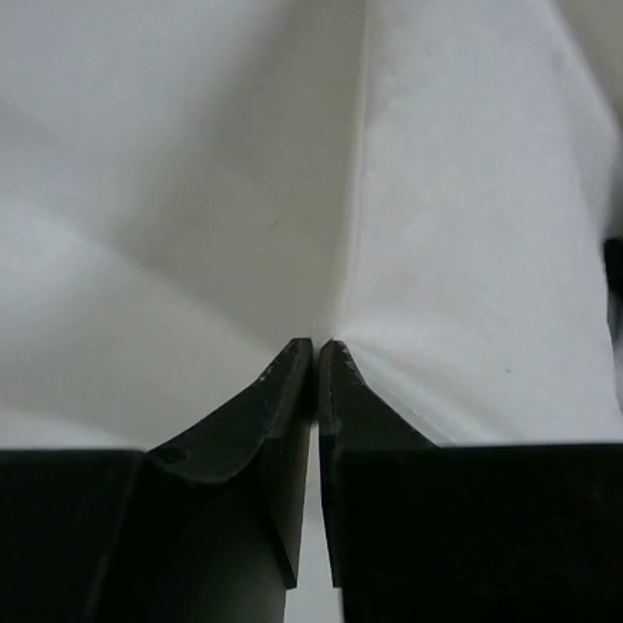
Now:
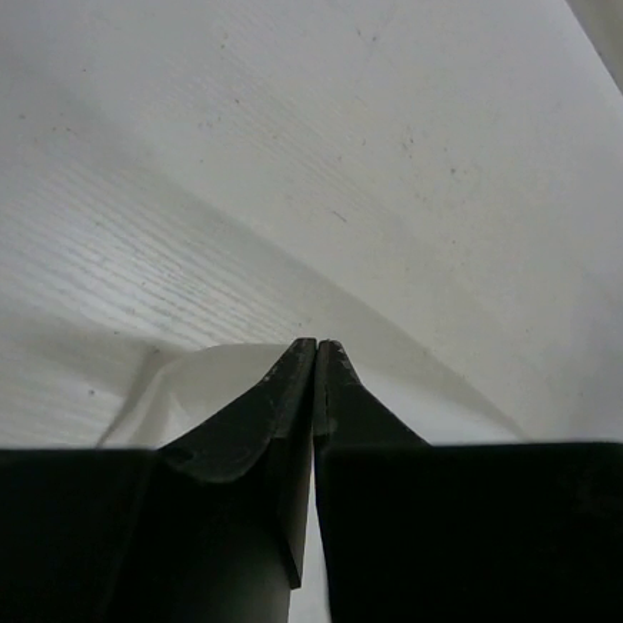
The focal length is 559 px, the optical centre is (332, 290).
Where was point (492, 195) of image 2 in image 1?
[450, 79]
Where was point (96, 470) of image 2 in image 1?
on the gripper
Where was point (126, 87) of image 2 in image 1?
out of view
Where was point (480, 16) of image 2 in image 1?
out of view
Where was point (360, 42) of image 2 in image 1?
out of view
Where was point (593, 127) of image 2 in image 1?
[529, 27]
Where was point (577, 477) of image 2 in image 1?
on the gripper
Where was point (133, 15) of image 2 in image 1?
out of view
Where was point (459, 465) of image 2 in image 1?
on the gripper
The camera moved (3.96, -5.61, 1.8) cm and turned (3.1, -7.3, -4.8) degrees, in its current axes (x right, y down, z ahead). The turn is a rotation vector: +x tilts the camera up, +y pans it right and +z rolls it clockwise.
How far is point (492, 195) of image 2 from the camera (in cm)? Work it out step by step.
Same point in image 1: (450, 79)
Lens distortion: small
With the camera's turn undone = (450, 79) rotated by (-3.1, 7.3, 4.8) degrees = (540, 119)
Parallax in y = 119 - 195 = -76 px
Pixels from centre = 119 - 290 = -171 px
Depth = (focal length * move down - pixels from centre * move ahead) / parallax = (559 * (-5.61) - (-171) * 1.8) / (-76) = (-3135.99 - (-307.8)) / (-76) = -2828.19 / (-76) = 37.2 cm
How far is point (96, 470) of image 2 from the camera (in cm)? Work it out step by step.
Same point in image 1: it moves with the camera, so can't triangulate
Estimated depth ≈ 3.3 cm
